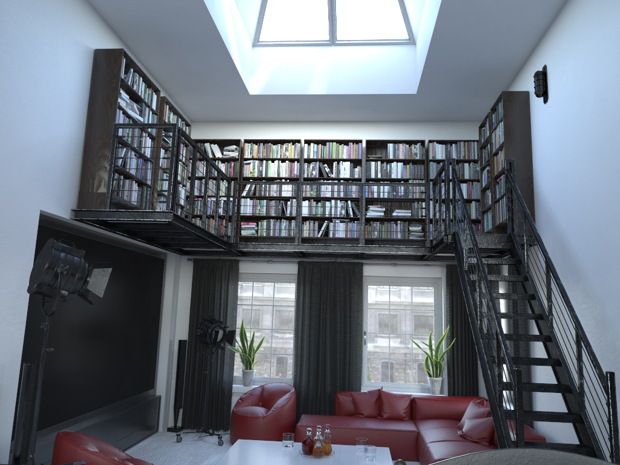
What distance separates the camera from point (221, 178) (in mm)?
7988

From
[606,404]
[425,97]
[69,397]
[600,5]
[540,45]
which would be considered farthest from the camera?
[425,97]

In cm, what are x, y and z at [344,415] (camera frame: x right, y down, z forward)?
(45, 267, 699)

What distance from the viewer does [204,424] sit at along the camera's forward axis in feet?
24.2

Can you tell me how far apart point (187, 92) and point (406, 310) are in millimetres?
4326

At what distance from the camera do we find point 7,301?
13.3ft

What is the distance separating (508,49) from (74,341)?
5.42m

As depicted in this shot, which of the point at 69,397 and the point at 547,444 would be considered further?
the point at 69,397

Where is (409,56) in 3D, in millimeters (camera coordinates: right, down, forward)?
(1330, -2062, 7166)

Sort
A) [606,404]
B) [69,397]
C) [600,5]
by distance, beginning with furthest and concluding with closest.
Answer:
[69,397], [600,5], [606,404]

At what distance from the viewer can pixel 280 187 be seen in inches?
307

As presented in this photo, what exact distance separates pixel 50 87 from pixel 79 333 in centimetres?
240

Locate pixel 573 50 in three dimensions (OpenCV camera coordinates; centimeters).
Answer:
(232, -142, 474)

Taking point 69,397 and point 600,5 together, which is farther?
point 69,397

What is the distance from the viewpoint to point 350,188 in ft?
25.3

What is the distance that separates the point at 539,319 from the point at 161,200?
4.32 m

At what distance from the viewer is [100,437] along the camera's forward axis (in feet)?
18.5

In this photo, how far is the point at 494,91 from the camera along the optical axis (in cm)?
690

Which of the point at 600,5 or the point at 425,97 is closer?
the point at 600,5

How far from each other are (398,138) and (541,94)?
112 inches

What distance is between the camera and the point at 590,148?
435 cm

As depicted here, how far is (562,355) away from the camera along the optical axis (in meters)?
4.16

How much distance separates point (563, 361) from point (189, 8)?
4.55 metres
